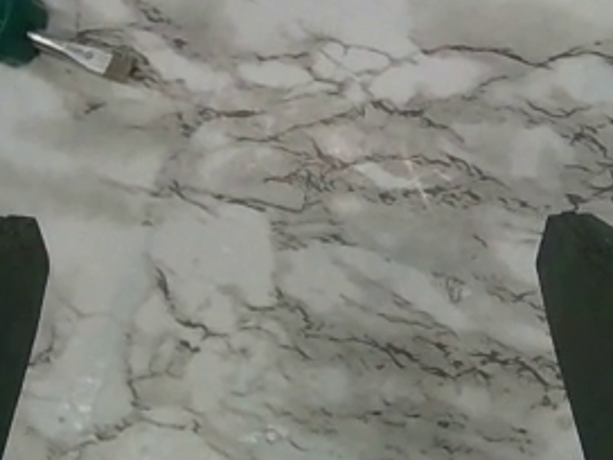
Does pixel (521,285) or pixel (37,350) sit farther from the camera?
Pixel (37,350)
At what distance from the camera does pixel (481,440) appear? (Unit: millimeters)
257 mm
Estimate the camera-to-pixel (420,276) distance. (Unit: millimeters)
263 mm
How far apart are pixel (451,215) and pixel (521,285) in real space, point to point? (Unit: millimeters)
28 mm
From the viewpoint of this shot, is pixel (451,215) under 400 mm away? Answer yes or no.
Yes
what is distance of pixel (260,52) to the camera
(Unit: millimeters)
280 mm
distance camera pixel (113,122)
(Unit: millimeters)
292 mm
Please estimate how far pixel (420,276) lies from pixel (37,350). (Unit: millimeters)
128 mm
